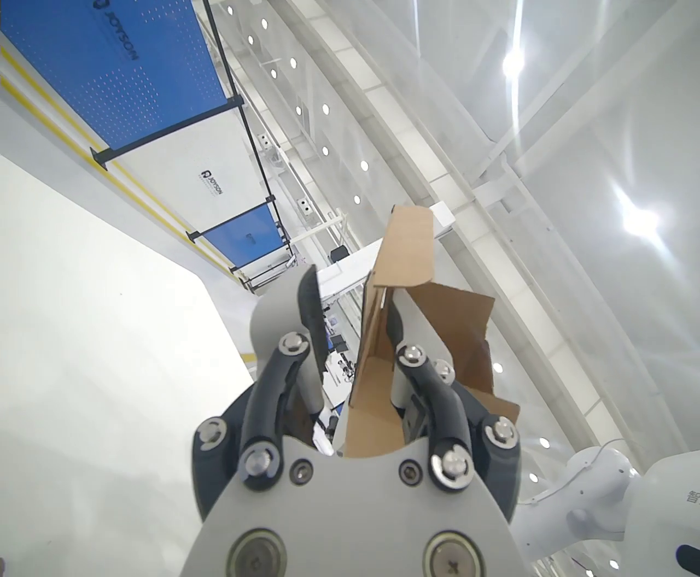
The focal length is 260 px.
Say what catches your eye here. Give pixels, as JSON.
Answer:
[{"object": "carton", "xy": [407, 245]}]

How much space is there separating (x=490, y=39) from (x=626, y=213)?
2.603 metres

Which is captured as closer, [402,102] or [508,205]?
[508,205]

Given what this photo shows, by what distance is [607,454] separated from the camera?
0.397 metres

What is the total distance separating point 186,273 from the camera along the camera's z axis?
1.937 feet

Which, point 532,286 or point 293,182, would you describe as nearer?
point 532,286

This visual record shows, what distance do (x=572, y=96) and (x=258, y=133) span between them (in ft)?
19.742

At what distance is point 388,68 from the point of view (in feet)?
14.035

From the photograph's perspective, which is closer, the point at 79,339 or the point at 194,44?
the point at 79,339

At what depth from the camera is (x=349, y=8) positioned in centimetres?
418.0

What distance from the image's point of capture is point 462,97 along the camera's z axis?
139.91 inches

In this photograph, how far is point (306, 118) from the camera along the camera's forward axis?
6.046m

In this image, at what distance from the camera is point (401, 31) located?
12.209ft

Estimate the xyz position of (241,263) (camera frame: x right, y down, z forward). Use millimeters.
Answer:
(-1909, -417, 4303)

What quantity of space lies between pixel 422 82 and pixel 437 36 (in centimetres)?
62.1

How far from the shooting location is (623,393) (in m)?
3.732

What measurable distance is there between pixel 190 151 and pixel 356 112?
3.867 metres

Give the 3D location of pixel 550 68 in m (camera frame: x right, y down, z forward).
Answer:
(2.105, -2.407, 2.600)
